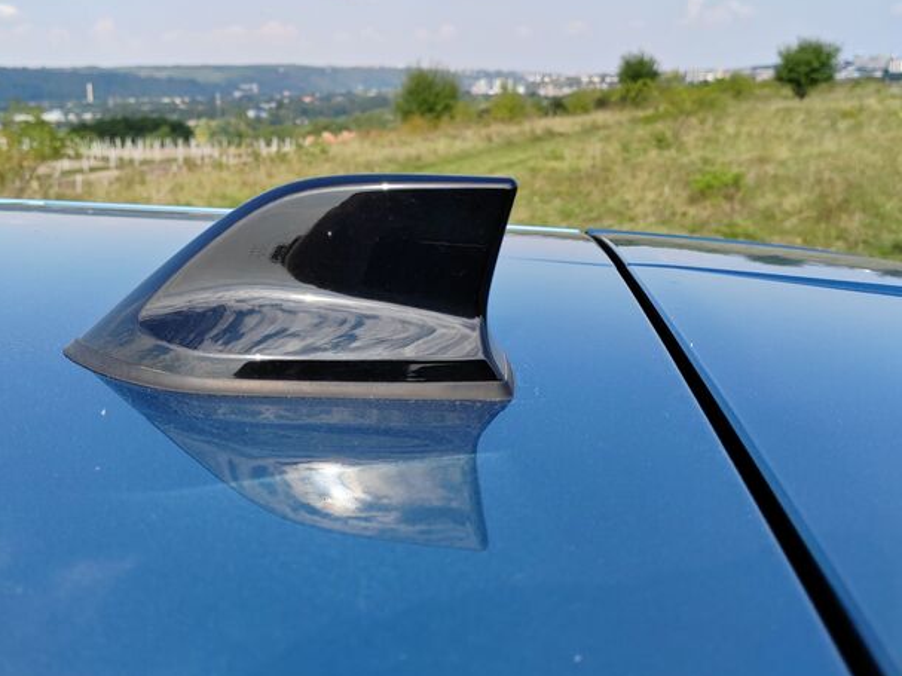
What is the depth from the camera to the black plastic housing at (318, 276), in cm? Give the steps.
Edges: (63, 352), (506, 361)
Real span across the line of sight ≈ 15.9 cm
Span in pixels = √((506 - 63)² + (361 - 352)²) = 443 px
Focal length ≈ 850 px
Depth = focal length × real span / span in pixels = 850 × 15.9 / 443 = 30.5 cm
